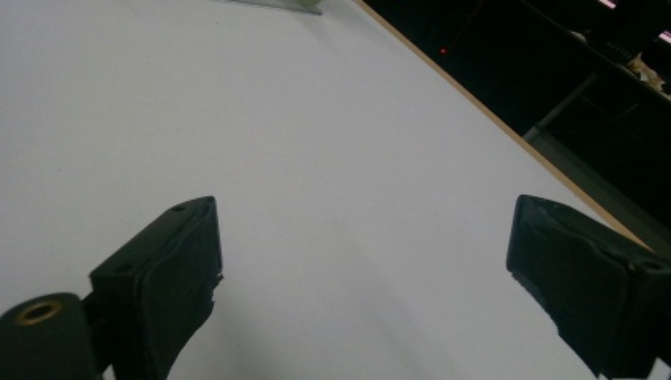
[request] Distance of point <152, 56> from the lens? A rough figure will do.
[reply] 22 cm
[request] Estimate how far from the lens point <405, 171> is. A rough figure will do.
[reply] 26 cm
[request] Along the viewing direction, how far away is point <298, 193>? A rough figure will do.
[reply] 20 cm
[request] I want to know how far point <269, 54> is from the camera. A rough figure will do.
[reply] 29 cm
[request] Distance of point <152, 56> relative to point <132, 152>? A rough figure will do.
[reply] 9 cm
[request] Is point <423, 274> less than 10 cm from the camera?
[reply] no
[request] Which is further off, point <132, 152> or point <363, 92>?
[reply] point <363, 92>
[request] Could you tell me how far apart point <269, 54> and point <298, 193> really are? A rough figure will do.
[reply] 15 cm
